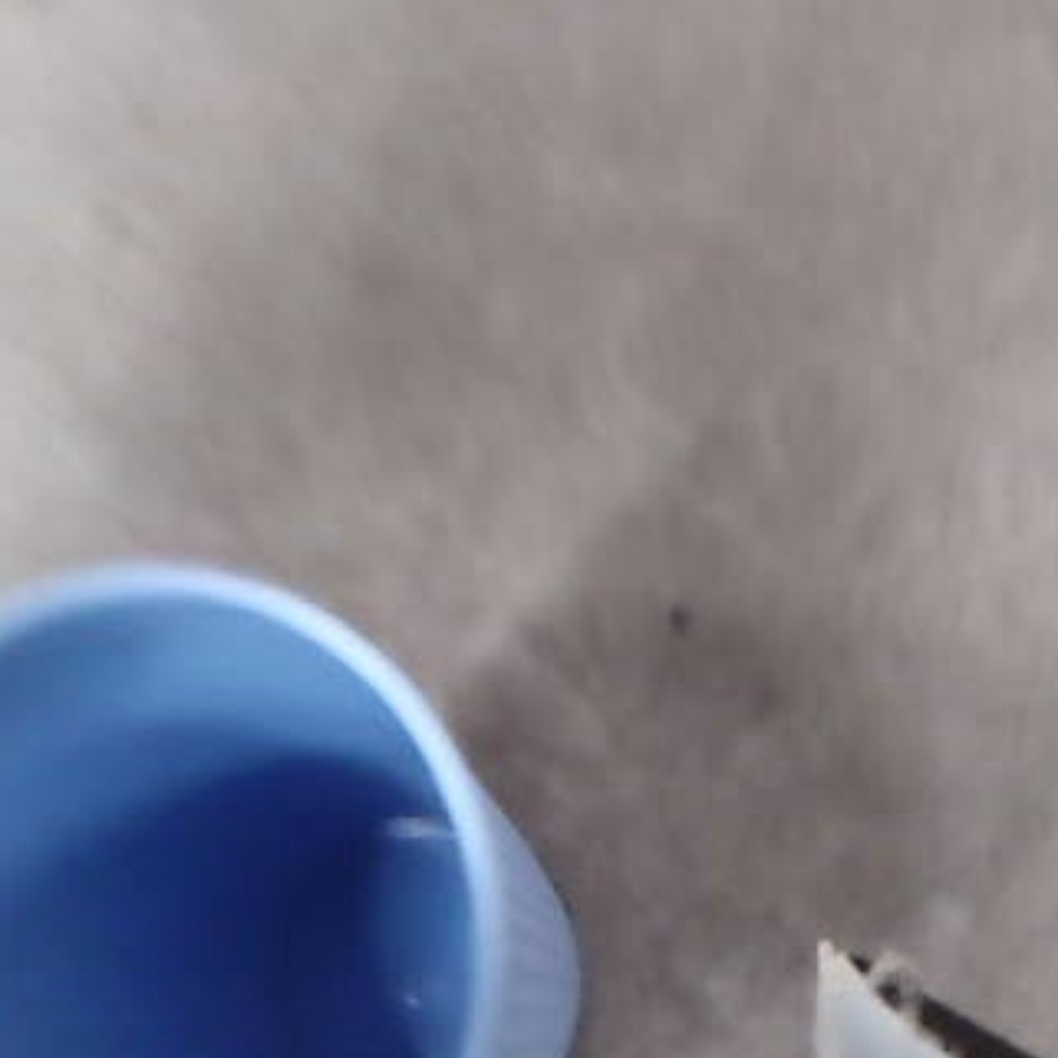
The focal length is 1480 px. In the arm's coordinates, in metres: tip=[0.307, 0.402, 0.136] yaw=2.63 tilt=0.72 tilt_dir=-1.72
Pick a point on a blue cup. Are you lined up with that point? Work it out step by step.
Blue cup: at (258, 937)
Going straight down, the gripper lands at: (475, 1009)
Gap right in the picture ≈ -0.058 m
Gap up in the picture ≈ 0.019 m
Picture right, in the arm's axes = (cos(yaw), sin(yaw)) = (cos(2.63), sin(2.63)) = (-0.872, 0.490)
Picture up, in the arm's axes = (-sin(yaw), cos(yaw)) = (-0.490, -0.872)
Move = gap right × picture right + gap up × picture up = -0.058 × (-0.872, 0.490) + 0.019 × (-0.490, -0.872) = (0.041, -0.045) m
Goal = tip + move = (0.307, 0.402) + (0.041, -0.045) = (0.348, 0.357) m
Length of the move = √(0.041² + (-0.045)²) = 0.061 m
Lined up (within 0.02 m)? 0.061 ≥ 0.02, so no
